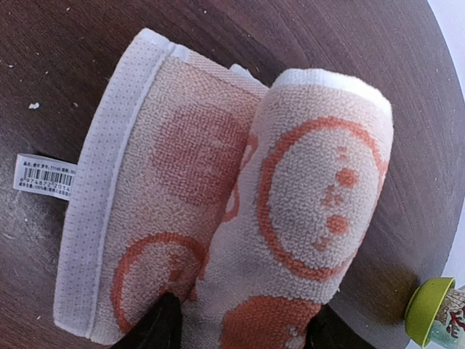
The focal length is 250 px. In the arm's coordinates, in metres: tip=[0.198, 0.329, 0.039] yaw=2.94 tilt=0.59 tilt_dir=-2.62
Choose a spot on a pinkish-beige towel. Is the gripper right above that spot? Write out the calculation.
Pinkish-beige towel: at (312, 182)
Going straight down, the gripper lands at: (240, 305)
Error right in the image ≈ 0.010 m
Error up in the image ≈ 0.052 m
Image right, in the arm's axes = (cos(yaw), sin(yaw)) = (cos(2.94), sin(2.94)) = (-0.980, 0.200)
Image up, in the arm's axes = (-sin(yaw), cos(yaw)) = (-0.200, -0.980)
Move = error right × image right + error up × image up = 0.010 × (-0.980, 0.200) + 0.052 × (-0.200, -0.980) = (-0.020, -0.049) m
Goal = tip + move = (0.198, 0.329) + (-0.020, -0.049) = (0.178, 0.280) m
Length of the move = √((-0.020)² + (-0.049)²) = 0.053 m
Lined up (within 0.02 m)? 0.053 ≥ 0.02, so no
